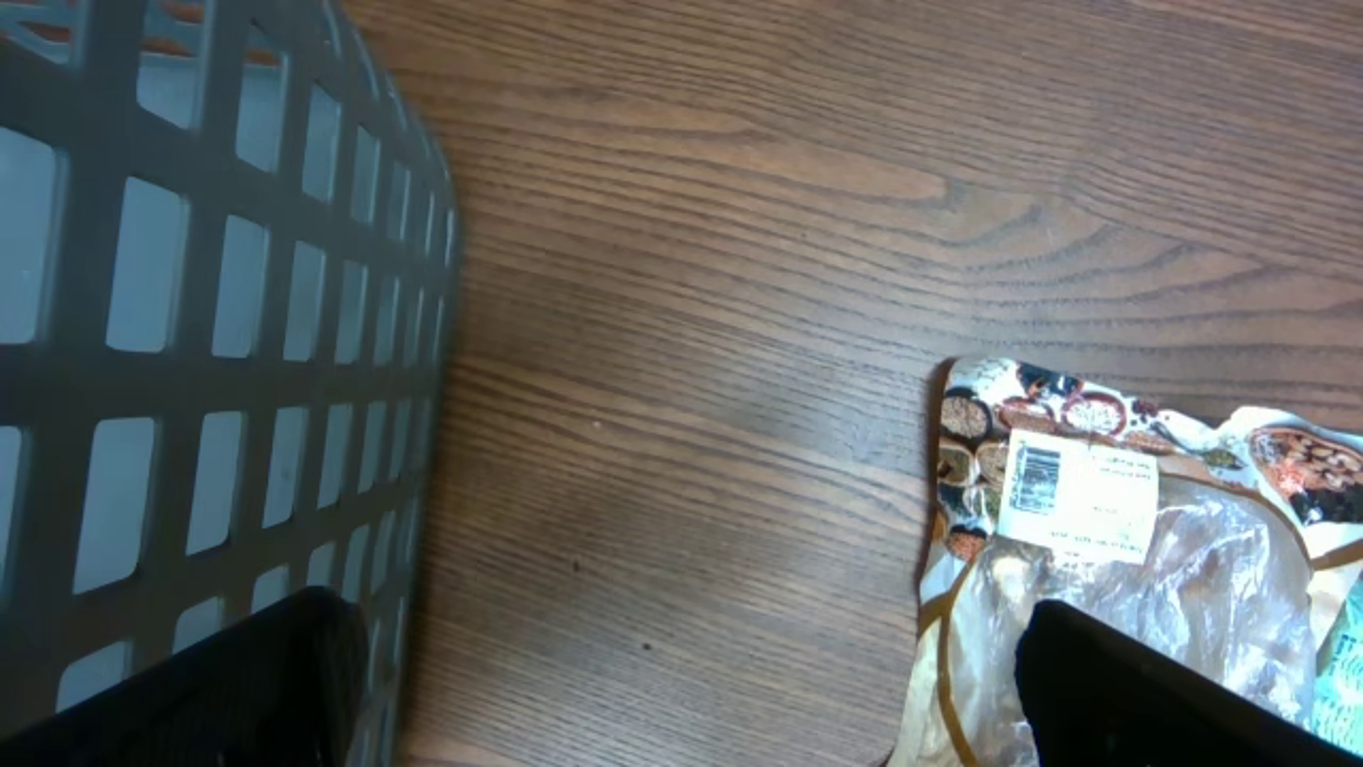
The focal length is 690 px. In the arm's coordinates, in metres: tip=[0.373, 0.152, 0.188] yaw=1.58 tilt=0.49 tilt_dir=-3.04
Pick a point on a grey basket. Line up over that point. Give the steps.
Grey basket: pixel (228, 222)
Where the gripper would land: (706, 482)
Gap right in the picture ~ -0.085 m
Gap up in the picture ~ 0.064 m
Picture right, in the arm's axes = (cos(yaw), sin(yaw)) = (cos(1.58), sin(1.58)) = (-0.009, 1.000)
Picture up, in the arm's axes = (-sin(yaw), cos(yaw)) = (-1.000, -0.009)
Move = gap right * picture right + gap up * picture up = -0.085 * (-0.009, 1.000) + 0.064 * (-1.000, -0.009) = (-0.063, -0.086) m
Goal = tip + move = (0.373, 0.152) + (-0.063, -0.086) = (0.310, 0.066) m
Length of the move = sqrt((-0.063)**2 + (-0.086)**2) = 0.107 m
Already lined up (within 0.02 m)? 0.107 >= 0.02, so no
